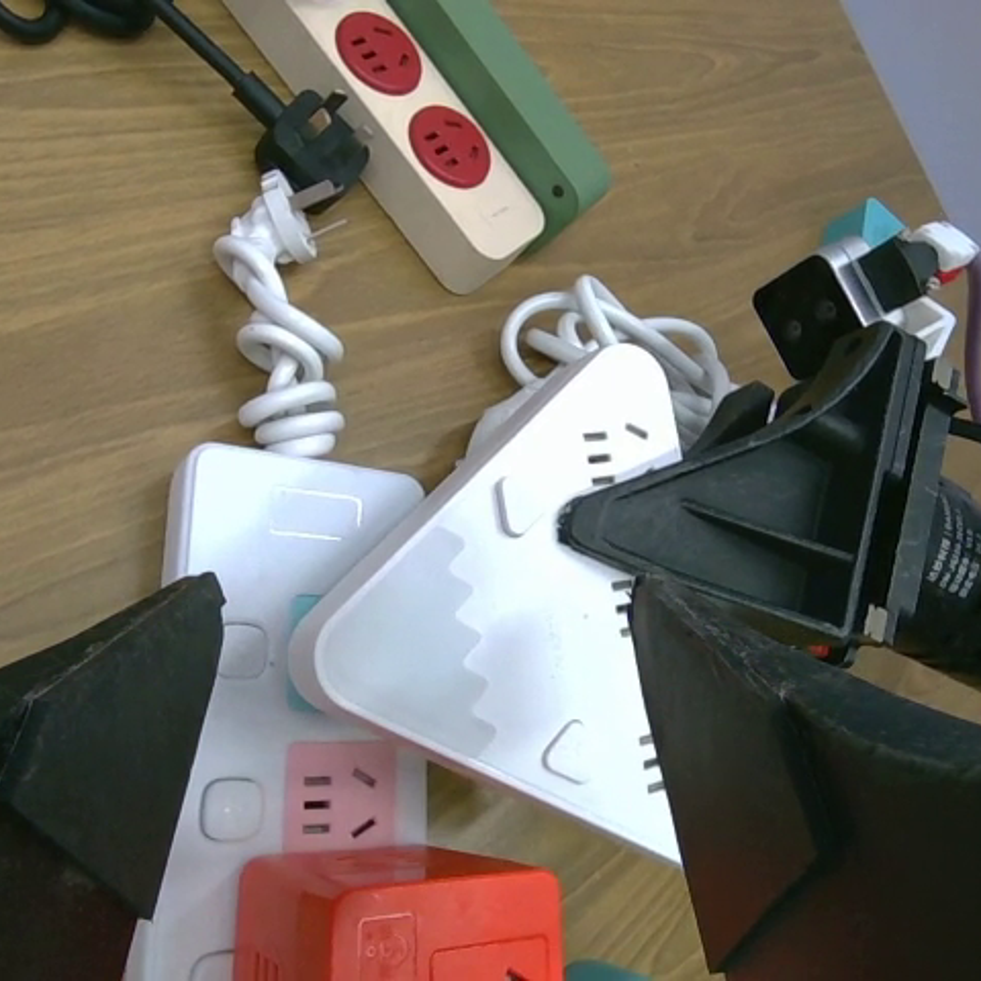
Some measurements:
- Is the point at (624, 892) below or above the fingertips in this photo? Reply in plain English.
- The point at (624, 892) appears below the fingertips in the photo.
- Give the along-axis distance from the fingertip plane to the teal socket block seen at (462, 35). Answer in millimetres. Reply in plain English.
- 260mm from the fingertips.
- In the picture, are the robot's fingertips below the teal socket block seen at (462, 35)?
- Yes.
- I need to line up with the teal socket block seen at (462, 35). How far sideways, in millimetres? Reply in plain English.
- 9mm to the right or so.
